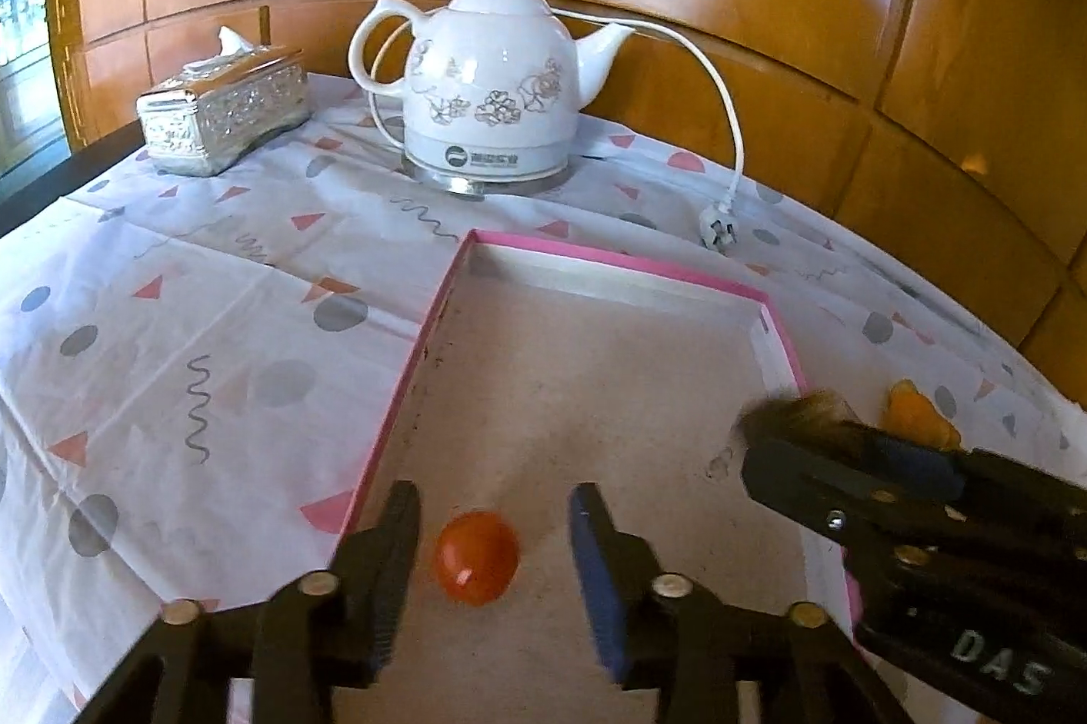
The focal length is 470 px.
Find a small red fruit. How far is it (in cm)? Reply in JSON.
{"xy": [478, 554], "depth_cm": 12.5}
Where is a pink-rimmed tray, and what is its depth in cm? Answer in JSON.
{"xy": [620, 263], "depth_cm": 26.1}
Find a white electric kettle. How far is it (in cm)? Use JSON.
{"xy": [490, 87], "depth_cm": 29.7}
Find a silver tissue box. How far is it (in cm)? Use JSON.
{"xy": [222, 105], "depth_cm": 34.4}
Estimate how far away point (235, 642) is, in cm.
6.1
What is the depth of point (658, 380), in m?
0.23
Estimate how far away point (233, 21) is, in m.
0.49
